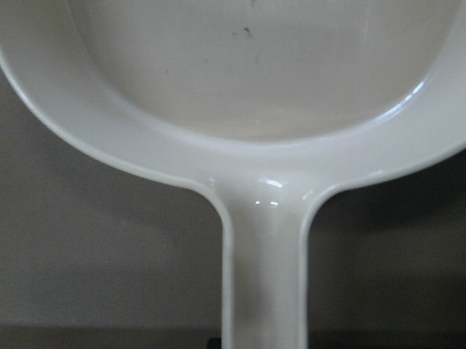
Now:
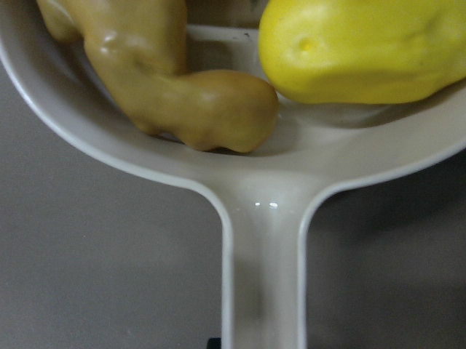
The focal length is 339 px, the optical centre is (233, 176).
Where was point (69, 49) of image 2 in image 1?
out of view
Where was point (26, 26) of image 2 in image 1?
out of view
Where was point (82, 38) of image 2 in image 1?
out of view
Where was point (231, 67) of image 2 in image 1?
out of view
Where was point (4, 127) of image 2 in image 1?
out of view
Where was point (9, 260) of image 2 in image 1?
out of view
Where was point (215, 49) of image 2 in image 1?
out of view
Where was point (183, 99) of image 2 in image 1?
out of view
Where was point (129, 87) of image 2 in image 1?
out of view
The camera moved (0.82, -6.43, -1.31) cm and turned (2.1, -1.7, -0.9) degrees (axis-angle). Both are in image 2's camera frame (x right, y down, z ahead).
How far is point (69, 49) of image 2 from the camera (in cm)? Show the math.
In image 1: out of view, so can't triangulate
Depth: about 16.0 cm
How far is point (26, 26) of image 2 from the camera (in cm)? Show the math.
In image 1: out of view, so can't triangulate
Depth: about 14.7 cm
